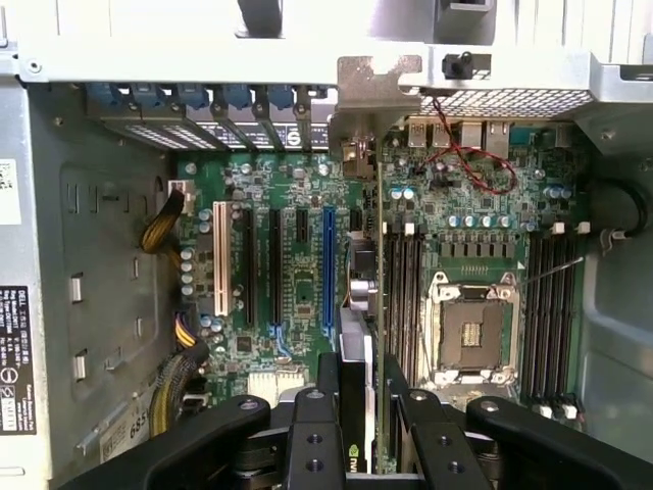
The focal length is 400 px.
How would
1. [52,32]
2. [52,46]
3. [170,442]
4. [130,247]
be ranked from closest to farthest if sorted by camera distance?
[170,442] → [52,46] → [130,247] → [52,32]

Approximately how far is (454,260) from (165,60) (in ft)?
0.80

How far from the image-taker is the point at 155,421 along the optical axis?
234 mm

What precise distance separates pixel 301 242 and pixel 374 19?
0.18 meters

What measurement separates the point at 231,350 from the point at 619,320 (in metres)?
0.29

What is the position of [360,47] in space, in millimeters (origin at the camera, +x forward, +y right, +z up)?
(154, 13, 78)

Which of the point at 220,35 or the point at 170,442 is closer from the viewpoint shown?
the point at 170,442

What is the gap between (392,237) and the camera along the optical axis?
0.998 ft

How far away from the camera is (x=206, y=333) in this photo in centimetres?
30.5

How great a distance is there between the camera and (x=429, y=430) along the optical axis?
0.09 meters

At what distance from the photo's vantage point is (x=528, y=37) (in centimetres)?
32.1

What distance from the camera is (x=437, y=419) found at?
9.7 cm

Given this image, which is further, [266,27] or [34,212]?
[266,27]

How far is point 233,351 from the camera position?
31.8 cm

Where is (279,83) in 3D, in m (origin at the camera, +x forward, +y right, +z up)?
(0.156, -0.018, 0.065)

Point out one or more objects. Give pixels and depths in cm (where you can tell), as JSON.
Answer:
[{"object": "gpu", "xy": [360, 282]}, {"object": "bare CPU socket", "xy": [475, 328], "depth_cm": 32.1}]

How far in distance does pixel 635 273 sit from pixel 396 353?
6.93 inches

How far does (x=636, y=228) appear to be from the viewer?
0.27 m
